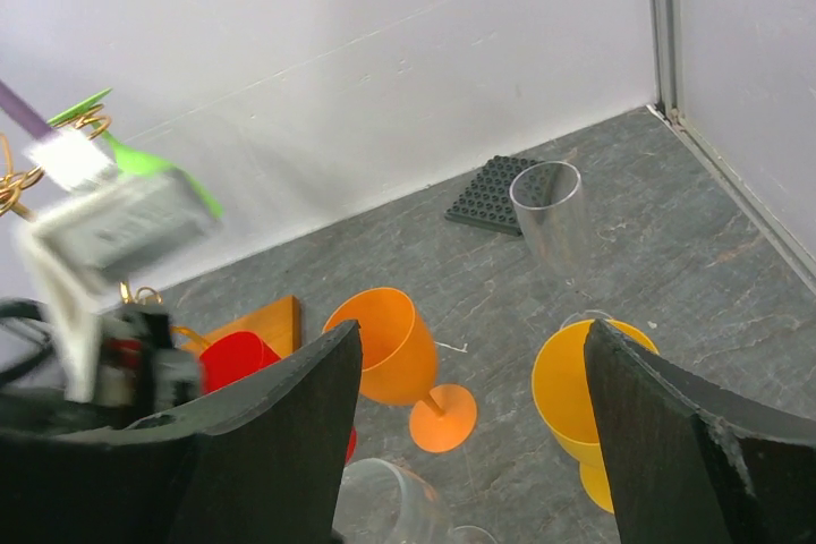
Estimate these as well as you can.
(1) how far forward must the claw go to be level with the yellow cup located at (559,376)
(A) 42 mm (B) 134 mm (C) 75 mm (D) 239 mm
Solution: C
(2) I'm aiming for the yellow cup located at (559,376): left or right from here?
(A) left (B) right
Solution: B
